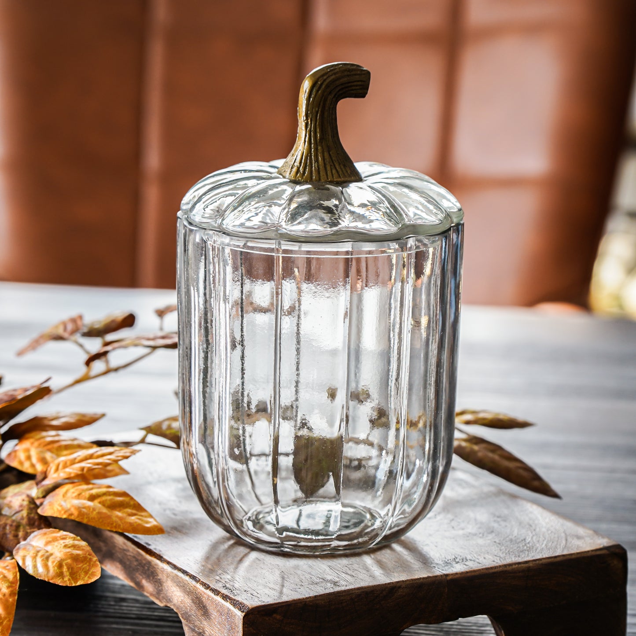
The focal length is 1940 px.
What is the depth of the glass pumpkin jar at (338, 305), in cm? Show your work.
Opposite edges: (323, 64), (323, 552)
Physical size ≈ 24.2 cm
Size in the image = 552 - 64 = 488 px
Depth = focal length · physical size / size in the image = 1940 · 24.2 / 488 = 96.2 cm
